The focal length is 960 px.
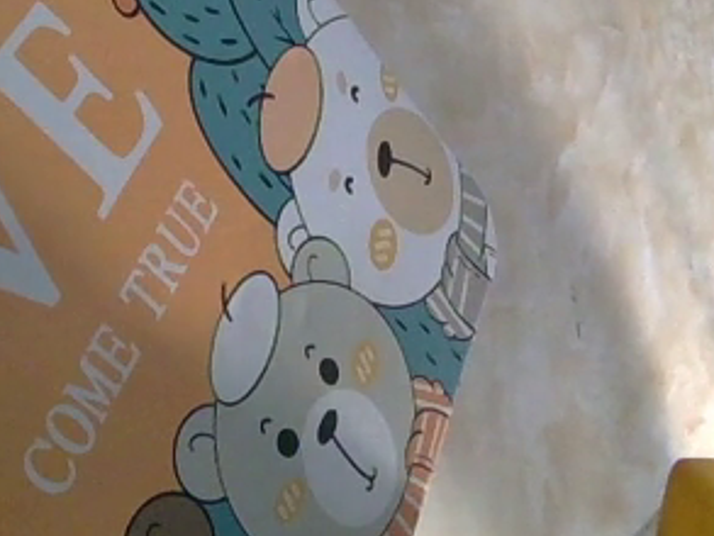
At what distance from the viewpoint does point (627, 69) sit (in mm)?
433

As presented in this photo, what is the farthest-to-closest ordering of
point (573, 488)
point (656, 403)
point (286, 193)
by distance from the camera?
point (656, 403) > point (573, 488) > point (286, 193)

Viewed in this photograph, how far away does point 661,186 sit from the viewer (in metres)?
0.448

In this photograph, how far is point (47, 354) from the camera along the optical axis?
0.374ft

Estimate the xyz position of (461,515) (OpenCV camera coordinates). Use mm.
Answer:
(31, 74, 304)

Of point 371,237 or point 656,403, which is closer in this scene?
point 371,237

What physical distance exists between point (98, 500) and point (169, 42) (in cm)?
6.2

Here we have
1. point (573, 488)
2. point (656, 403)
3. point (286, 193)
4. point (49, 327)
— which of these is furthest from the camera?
point (656, 403)

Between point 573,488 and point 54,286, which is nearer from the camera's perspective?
point 54,286

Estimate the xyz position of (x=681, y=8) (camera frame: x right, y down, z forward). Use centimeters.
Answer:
(16.8, -13.5, 49.3)

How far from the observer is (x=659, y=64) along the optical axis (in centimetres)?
46.2

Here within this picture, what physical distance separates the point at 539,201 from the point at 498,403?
0.080 metres

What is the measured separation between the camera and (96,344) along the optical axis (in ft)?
0.391

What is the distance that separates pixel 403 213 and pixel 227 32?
0.047m

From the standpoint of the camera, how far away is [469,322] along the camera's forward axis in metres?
0.183

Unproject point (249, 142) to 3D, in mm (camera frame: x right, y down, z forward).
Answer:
(-16, -19, 143)

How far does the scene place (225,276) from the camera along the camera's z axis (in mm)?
137

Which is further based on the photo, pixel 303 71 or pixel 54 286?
pixel 303 71

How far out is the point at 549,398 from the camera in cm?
35.1

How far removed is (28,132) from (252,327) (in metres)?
0.044

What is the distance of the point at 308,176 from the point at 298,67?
0.018 meters

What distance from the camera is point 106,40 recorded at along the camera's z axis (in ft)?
0.408

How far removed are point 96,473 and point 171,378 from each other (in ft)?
0.052
